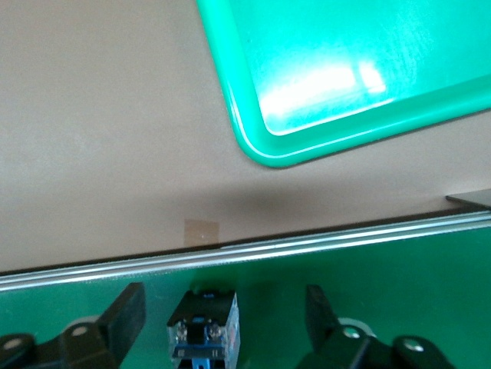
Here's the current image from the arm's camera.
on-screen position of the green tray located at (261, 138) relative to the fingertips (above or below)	above
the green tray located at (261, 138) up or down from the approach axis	up
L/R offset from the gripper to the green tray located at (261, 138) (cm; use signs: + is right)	2.1
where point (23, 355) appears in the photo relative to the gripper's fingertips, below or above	below
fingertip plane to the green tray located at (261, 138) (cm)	5.9
